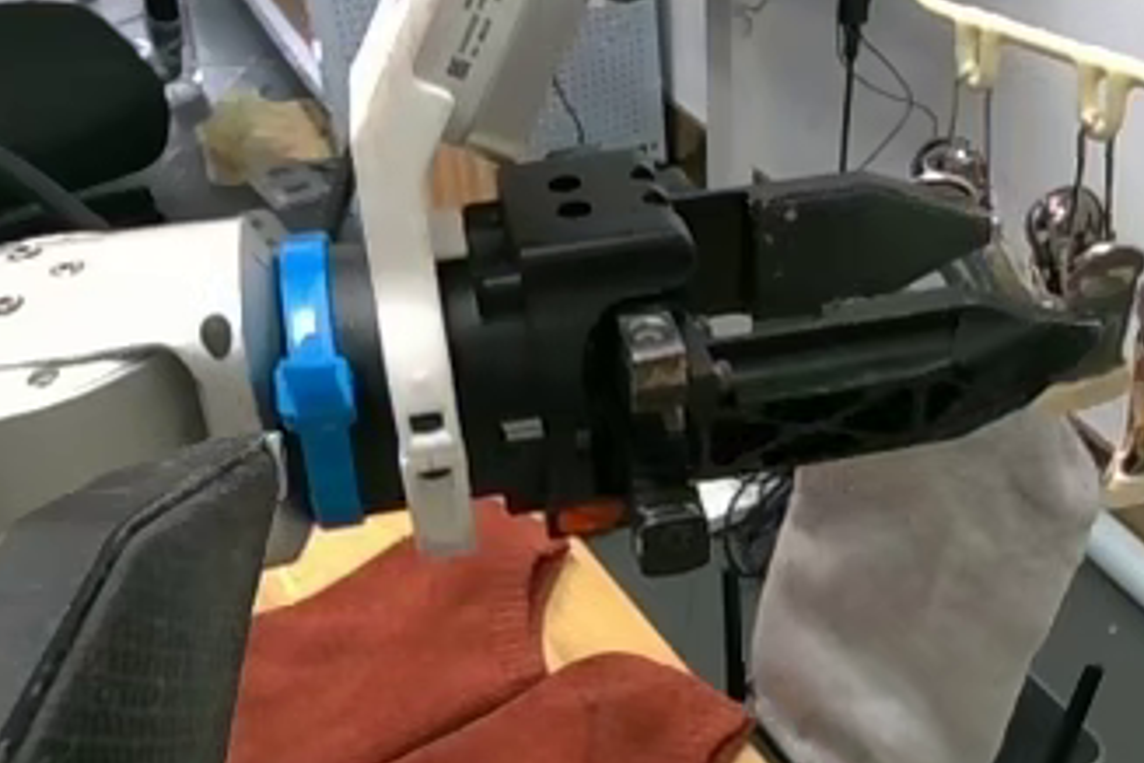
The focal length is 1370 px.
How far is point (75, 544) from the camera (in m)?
0.078
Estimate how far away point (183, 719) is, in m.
0.084
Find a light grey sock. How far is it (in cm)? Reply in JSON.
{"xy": [928, 586], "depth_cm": 34.7}
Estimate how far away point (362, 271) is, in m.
0.241
